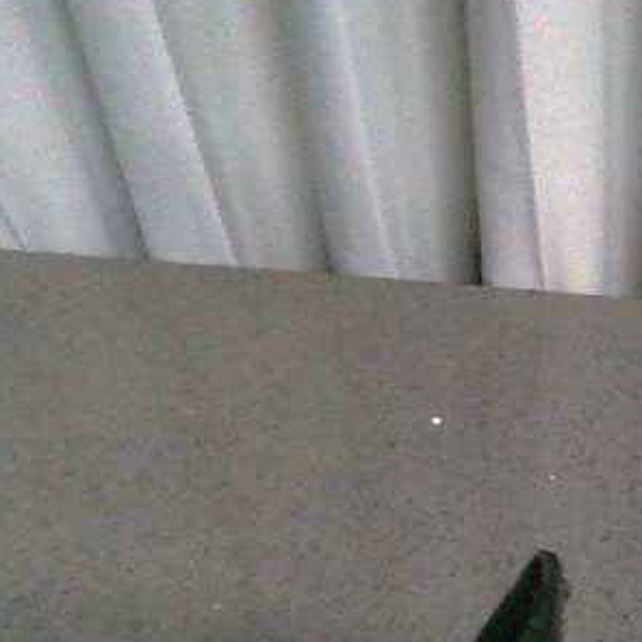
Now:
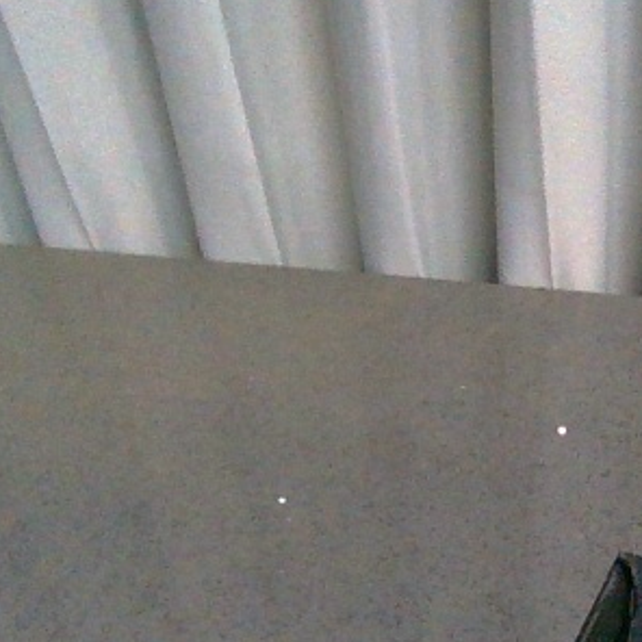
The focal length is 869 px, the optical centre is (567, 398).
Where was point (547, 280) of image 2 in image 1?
[538, 281]
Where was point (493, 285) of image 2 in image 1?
[476, 287]
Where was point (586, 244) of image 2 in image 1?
[583, 242]
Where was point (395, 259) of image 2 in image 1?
[364, 258]
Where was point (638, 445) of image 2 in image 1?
out of view
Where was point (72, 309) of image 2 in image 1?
out of view
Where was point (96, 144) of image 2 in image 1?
[18, 133]
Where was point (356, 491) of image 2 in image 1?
[308, 559]
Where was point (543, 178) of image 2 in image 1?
[532, 170]
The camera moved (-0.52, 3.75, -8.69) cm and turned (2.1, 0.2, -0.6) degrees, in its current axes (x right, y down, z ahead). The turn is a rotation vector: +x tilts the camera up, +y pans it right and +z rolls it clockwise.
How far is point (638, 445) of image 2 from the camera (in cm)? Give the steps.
Match in image 1: out of view, so can't triangulate
Depth by eye ≈ 53.3 cm
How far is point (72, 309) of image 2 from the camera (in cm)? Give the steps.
Match in image 1: out of view, so can't triangulate
Depth by eye ≈ 69.7 cm
